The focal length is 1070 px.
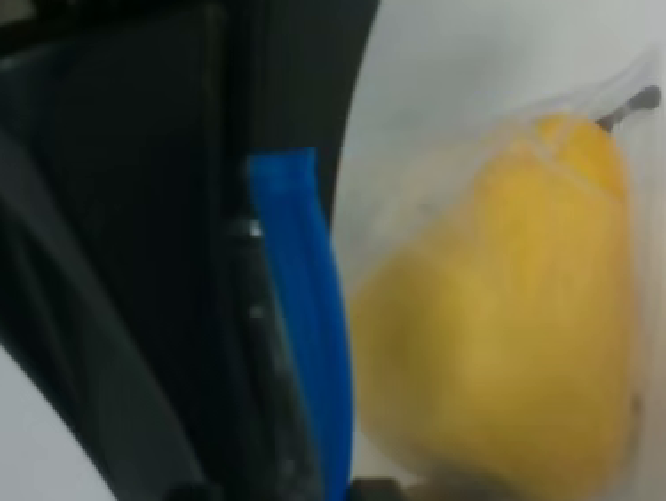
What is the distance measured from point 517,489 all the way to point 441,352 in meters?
0.037

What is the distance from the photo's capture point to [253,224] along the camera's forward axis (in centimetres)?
11.8

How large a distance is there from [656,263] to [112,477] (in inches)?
6.56

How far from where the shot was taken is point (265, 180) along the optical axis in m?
0.115

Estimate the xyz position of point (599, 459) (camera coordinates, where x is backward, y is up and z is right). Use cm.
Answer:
(-23.2, -4.4, 5.6)

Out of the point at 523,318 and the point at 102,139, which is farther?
the point at 523,318

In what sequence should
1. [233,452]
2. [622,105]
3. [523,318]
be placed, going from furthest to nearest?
1. [622,105]
2. [523,318]
3. [233,452]

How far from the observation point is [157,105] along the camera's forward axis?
0.104 metres

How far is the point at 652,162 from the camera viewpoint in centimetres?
26.6

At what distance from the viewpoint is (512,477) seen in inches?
9.10

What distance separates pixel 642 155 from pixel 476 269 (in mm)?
69

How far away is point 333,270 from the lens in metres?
0.118

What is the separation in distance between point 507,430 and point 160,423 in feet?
0.376

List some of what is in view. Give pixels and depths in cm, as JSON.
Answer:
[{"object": "yellow fruit", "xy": [514, 341], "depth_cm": 21.9}, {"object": "strip", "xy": [309, 308], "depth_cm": 11.8}]

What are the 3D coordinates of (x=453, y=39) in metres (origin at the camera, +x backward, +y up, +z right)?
(-0.326, 0.062, 0.035)

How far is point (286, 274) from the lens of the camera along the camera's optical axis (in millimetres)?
117

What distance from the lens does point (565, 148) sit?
22.8cm

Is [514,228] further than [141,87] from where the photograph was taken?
Yes
